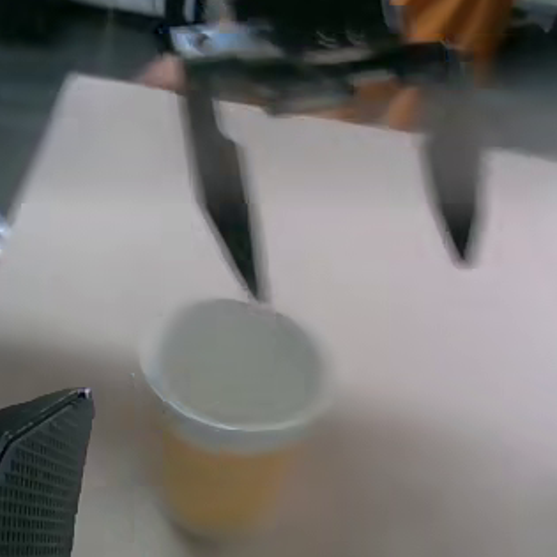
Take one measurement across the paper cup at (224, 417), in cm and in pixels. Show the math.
True size ≈ 6.0 cm
Edges: (163, 427), (321, 402)
Size in pixels = √((321 − 163)² + (427 − 402)²) = 160 px
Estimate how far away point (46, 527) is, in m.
0.08
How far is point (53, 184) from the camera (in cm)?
49.2
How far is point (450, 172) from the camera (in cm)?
24.0
